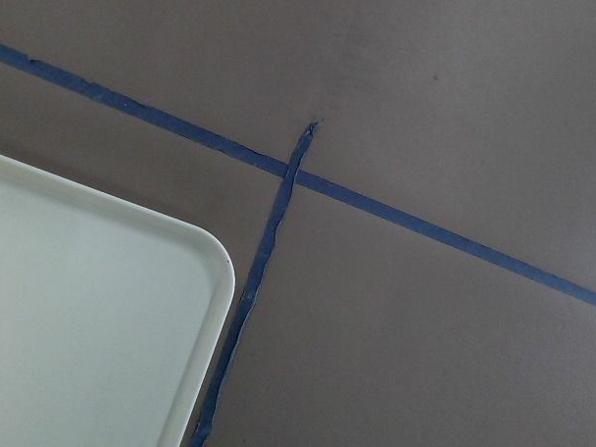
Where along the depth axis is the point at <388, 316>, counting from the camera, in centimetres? 30.8 centimetres
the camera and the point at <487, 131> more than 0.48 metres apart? no
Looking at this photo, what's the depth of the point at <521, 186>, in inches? 13.7 inches
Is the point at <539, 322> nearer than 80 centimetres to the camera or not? yes
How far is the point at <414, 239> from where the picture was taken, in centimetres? 31.9 centimetres
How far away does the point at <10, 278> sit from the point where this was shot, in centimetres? 24.7 centimetres
